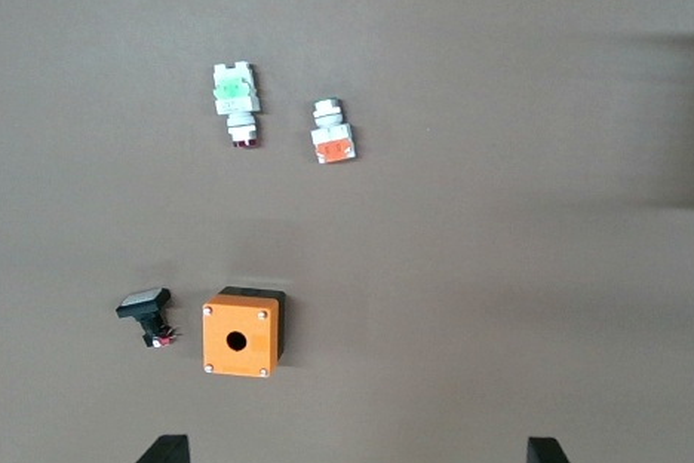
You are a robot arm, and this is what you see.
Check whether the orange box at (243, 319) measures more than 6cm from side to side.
yes

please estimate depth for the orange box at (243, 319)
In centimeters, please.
59.2

